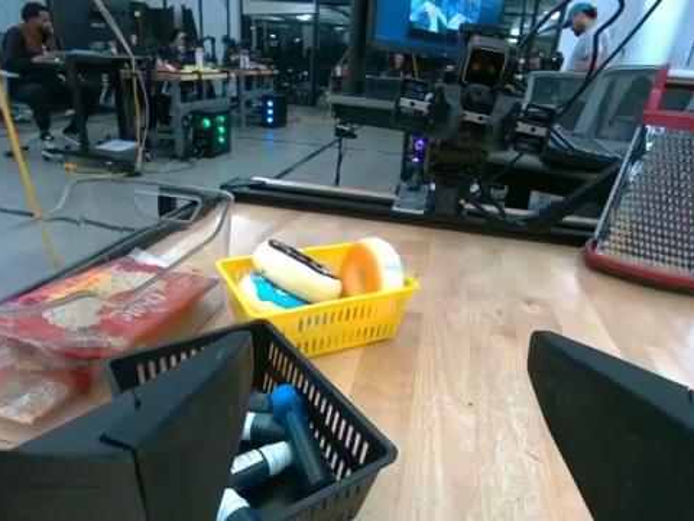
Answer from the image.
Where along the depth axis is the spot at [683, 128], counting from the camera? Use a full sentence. In camera coordinates, the spot at [683, 128] has a depth of 54.2cm.
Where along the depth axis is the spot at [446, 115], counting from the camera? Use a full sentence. In camera coordinates, the spot at [446, 115] has a depth of 51.8cm.
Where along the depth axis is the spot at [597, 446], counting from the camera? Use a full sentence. In camera coordinates, the spot at [597, 446] has a depth of 8.2cm.
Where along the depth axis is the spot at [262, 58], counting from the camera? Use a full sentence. In camera coordinates, the spot at [262, 58] has a depth of 486.3cm.
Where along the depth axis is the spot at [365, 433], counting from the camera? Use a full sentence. In camera coordinates, the spot at [365, 433] has a depth of 25.1cm.
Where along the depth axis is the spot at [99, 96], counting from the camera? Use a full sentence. In camera coordinates, the spot at [99, 96] has a depth of 389.1cm.
